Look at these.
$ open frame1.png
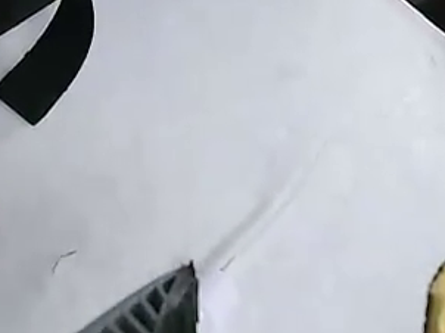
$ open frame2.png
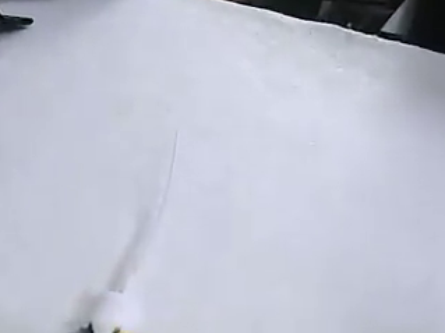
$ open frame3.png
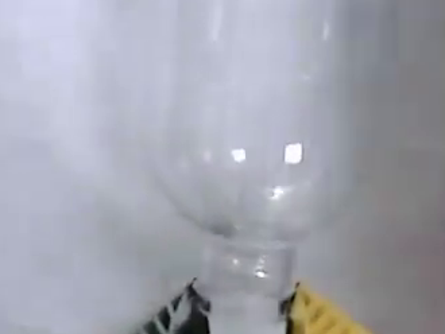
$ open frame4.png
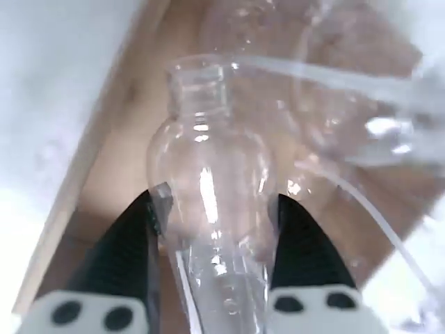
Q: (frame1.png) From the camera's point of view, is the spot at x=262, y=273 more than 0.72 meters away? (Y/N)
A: N
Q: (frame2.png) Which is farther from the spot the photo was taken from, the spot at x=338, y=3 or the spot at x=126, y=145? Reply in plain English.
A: Out of the spot at x=338, y=3 and the spot at x=126, y=145, the one further from the camera is the spot at x=338, y=3.
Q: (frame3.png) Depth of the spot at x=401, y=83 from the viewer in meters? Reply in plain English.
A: The range from the camera to the spot at x=401, y=83 is 0.143 meters.
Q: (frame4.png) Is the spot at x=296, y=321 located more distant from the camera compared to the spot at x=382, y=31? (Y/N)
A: N
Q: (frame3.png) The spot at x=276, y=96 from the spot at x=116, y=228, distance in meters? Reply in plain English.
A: The real-world distance between the spot at x=276, y=96 and the spot at x=116, y=228 is approximately 0.049 meters.
